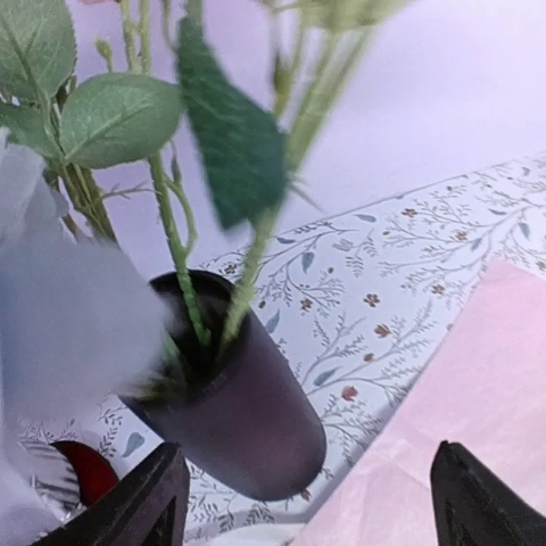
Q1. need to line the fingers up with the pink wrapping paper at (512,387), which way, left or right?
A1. Right

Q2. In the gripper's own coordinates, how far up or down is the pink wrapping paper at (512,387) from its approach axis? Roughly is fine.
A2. Down 15 centimetres

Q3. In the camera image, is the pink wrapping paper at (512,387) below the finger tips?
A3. No

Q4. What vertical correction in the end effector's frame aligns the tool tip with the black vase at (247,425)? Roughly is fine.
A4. Down 5 centimetres

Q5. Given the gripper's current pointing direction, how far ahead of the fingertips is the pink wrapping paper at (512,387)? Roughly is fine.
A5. Roughly 18 centimetres

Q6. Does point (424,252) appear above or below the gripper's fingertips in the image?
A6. Above

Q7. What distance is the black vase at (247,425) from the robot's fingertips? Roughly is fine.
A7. Roughly 9 centimetres

